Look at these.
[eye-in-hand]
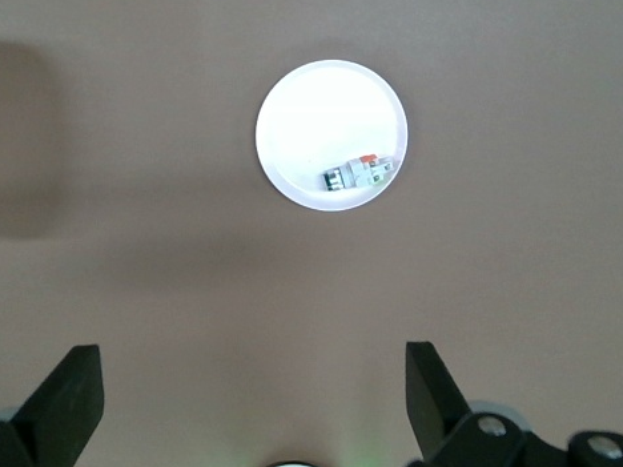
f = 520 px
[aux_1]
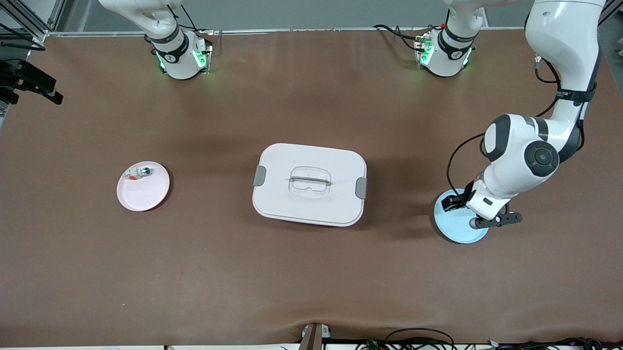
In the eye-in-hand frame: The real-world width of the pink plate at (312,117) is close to 188 millimeters.
